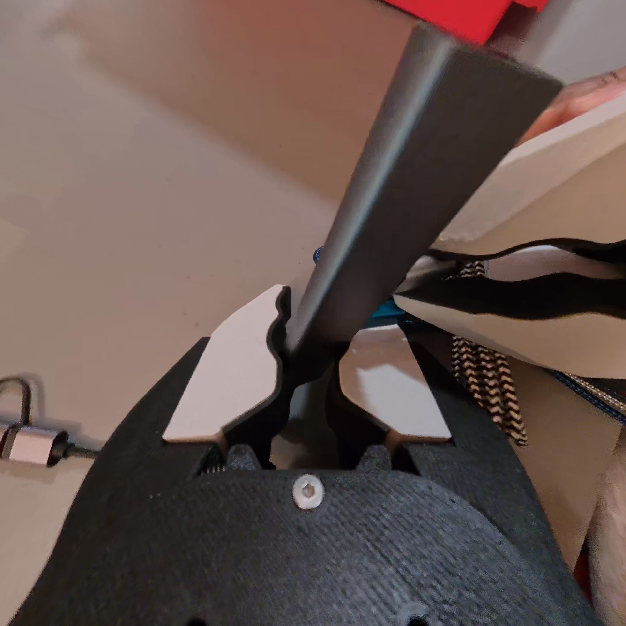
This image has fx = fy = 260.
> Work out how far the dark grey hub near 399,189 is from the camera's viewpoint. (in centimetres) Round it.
It's roughly 4 centimetres from the lens.
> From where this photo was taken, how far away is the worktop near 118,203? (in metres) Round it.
Looks like 0.16 metres.
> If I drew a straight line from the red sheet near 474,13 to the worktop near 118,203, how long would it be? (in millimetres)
Roughly 238 millimetres in a straight line.
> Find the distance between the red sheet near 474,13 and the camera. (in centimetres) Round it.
Maybe 15 centimetres.
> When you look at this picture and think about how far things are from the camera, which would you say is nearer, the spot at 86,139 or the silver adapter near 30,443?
Closer: the silver adapter near 30,443
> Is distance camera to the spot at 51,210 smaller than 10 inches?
yes
